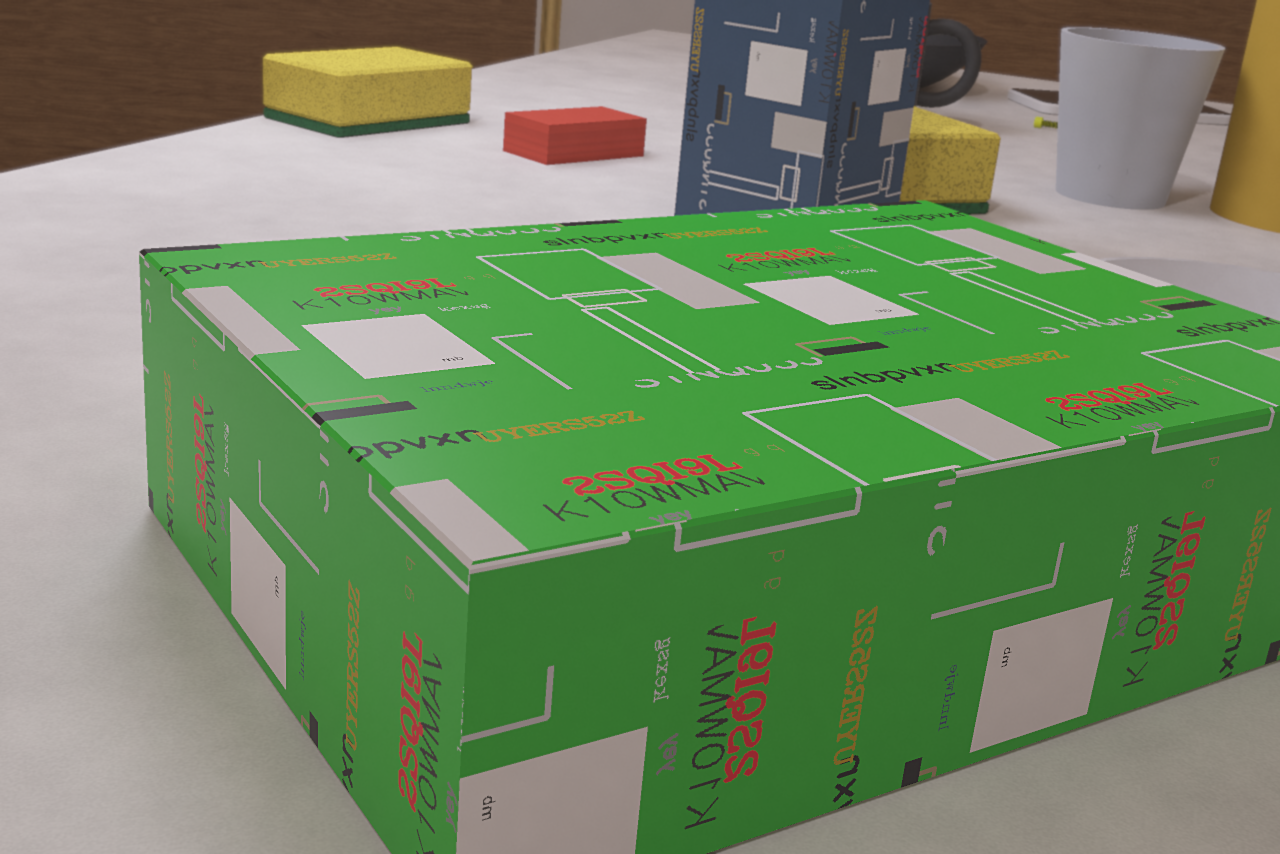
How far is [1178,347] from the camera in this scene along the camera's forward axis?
0.32 metres

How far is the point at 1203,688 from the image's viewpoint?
31.0 centimetres

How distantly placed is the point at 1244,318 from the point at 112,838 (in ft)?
0.88

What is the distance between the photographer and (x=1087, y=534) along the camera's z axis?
0.27 m

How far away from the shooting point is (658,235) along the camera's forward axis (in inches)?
14.75

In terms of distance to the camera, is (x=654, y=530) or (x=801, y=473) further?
(x=801, y=473)

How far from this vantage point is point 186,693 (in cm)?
27.6

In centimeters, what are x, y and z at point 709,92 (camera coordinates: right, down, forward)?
(3.0, -14.3, 63.0)

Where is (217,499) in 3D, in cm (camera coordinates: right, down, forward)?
(-8.5, 1.5, 29.6)

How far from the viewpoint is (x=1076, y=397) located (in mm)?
283

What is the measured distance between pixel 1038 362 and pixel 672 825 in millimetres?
127

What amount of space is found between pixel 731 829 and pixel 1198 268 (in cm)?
40.1

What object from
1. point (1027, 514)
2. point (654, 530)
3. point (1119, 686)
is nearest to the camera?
point (654, 530)

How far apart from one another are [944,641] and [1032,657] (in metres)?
0.03

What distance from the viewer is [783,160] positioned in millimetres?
616

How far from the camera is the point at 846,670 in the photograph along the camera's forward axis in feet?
0.81

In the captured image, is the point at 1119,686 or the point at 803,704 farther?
the point at 1119,686

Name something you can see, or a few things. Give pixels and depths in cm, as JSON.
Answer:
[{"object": "cup", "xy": [1128, 113], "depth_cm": 75.4}, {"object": "block", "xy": [574, 135], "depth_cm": 76.0}]
